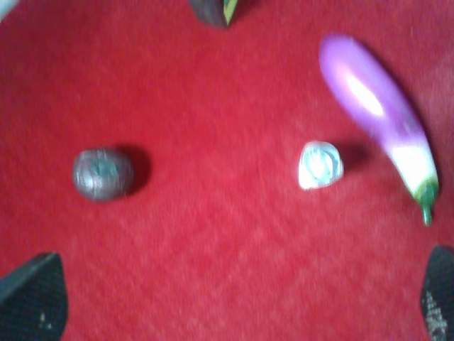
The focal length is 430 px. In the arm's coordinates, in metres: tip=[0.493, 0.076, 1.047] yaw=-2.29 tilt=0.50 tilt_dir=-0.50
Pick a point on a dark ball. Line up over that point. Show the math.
Dark ball: at (103, 172)
Going straight down, the gripper lands at: (271, 227)
Gap right in the picture ~ -0.157 m
Gap up in the picture ~ 0.056 m
Picture right, in the arm's axes = (cos(yaw), sin(yaw)) = (cos(-2.29), sin(-2.29)) = (-0.659, -0.752)
Picture up, in the arm's axes = (-sin(yaw), cos(yaw)) = (0.752, -0.659)
Move = gap right * picture right + gap up * picture up = -0.157 * (-0.659, -0.752) + 0.056 * (0.752, -0.659) = (0.146, 0.081) m
Target = tip + move = (0.493, 0.076) + (0.146, 0.081) = (0.639, 0.157) m
Distance to move = sqrt(0.146**2 + 0.081**2) = 0.167 m
Lined up to begin with (within 0.02 m)? 0.167 >= 0.02, so no
